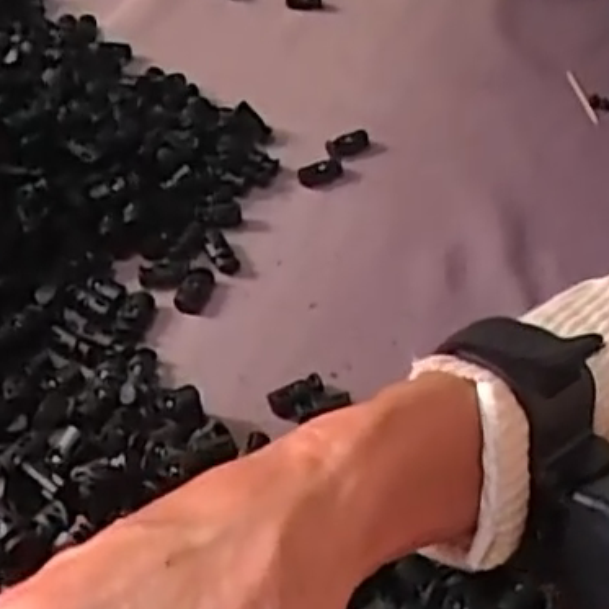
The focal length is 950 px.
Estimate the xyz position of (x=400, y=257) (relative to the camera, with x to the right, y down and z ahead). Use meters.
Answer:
(0.056, -0.028, 0.549)

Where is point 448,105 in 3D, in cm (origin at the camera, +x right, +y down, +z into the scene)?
(10.1, -14.0, 65.7)

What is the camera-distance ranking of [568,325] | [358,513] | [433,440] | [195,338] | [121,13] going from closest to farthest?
1. [358,513]
2. [433,440]
3. [568,325]
4. [195,338]
5. [121,13]

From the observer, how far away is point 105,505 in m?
0.379

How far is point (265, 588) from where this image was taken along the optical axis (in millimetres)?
191

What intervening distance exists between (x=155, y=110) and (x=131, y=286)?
143 mm

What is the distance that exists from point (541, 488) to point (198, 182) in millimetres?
332

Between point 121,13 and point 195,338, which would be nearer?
point 195,338

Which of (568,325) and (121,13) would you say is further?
(121,13)

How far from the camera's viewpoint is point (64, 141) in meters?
0.523

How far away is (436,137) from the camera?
628mm

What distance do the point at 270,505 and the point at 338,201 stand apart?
1.264 ft

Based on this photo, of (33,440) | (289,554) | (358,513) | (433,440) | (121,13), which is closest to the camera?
(289,554)

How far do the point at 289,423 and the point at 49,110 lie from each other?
0.222 m

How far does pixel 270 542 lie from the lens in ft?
0.644

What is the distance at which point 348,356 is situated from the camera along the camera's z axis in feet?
1.604

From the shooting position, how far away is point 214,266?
20.41 inches

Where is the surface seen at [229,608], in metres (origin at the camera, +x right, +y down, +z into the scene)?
(-0.015, 0.059, 0.189)

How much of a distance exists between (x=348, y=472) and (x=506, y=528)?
67 mm

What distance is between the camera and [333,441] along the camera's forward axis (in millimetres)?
227

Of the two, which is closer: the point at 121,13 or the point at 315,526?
the point at 315,526

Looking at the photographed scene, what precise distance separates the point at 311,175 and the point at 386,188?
0.048 metres

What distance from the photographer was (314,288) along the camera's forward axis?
1.712 feet
